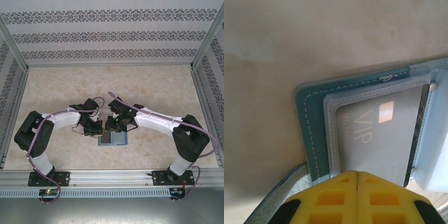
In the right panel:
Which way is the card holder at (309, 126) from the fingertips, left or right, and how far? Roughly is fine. Left: 2 cm.
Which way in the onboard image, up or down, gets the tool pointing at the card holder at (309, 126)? Up.
